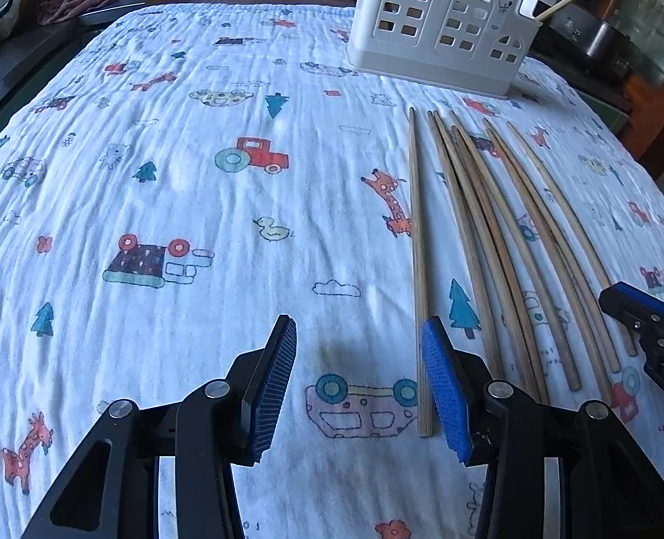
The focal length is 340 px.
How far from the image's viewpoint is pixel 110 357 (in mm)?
122

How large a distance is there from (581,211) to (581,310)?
11.2 cm

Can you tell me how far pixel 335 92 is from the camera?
9.95 inches

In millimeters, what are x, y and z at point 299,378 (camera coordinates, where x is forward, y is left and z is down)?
(134, 14, 45)

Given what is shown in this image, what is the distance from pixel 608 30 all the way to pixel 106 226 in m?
1.206

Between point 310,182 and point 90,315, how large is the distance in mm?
141

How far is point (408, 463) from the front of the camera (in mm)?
119

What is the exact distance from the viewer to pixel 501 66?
27.9cm

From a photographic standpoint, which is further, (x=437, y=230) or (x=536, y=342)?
(x=437, y=230)

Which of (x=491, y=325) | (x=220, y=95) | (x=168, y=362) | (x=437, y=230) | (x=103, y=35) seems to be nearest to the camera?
(x=168, y=362)

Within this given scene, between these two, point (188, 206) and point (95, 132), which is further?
point (95, 132)

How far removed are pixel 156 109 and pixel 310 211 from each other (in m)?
0.156

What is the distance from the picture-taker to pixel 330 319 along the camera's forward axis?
0.150 metres

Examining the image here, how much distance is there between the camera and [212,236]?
16.3 cm

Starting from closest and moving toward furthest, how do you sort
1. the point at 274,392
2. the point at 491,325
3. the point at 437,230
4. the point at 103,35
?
1. the point at 274,392
2. the point at 491,325
3. the point at 437,230
4. the point at 103,35

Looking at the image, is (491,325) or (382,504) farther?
(491,325)

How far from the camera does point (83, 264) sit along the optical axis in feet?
0.461

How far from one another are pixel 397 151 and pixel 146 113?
0.191 metres

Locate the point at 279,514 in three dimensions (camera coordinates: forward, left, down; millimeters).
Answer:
(102, 22, 93)

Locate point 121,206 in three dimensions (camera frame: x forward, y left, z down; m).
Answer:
(0.163, 0.120, -0.032)

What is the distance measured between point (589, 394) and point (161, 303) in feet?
0.744

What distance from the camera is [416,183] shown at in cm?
19.9

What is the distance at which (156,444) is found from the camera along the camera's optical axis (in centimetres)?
6.9
